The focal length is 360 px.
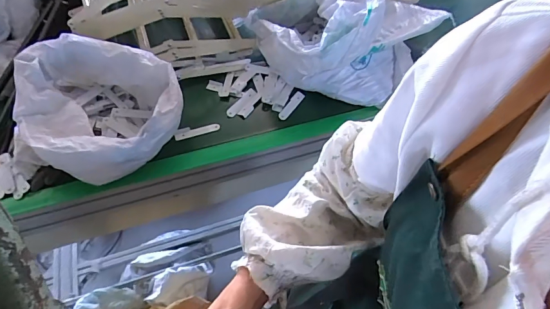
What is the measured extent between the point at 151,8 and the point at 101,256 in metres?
0.965

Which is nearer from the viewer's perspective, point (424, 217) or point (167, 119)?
point (424, 217)

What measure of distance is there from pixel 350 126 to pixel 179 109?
42.6cm

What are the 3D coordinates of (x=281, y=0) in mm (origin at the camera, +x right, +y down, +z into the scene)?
(17, -394, 919)

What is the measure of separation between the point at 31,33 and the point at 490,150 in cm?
108.0

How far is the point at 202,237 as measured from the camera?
1.400 meters

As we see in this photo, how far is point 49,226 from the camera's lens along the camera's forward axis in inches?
28.70

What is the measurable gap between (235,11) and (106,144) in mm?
510

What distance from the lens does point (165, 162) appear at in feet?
2.420

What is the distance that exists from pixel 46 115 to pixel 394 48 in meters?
0.750

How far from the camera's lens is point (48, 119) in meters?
0.665

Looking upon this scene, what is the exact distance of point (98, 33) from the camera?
34.87 inches

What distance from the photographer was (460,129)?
22.1 cm

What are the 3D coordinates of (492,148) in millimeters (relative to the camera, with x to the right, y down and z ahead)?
(126, -4, 209)

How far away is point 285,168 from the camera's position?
34.29 inches

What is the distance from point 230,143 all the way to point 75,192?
1.026 ft

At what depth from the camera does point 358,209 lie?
38.5 centimetres

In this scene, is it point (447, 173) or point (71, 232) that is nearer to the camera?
point (447, 173)

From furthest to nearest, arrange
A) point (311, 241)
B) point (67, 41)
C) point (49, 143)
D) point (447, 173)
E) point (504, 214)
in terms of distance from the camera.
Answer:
point (67, 41), point (49, 143), point (311, 241), point (447, 173), point (504, 214)

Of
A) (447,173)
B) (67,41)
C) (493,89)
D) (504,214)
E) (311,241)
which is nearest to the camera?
(504,214)

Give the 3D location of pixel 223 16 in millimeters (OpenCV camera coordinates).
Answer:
(-139, -370, 963)

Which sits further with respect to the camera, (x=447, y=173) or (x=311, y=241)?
(x=311, y=241)

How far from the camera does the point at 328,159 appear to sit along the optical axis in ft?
1.365
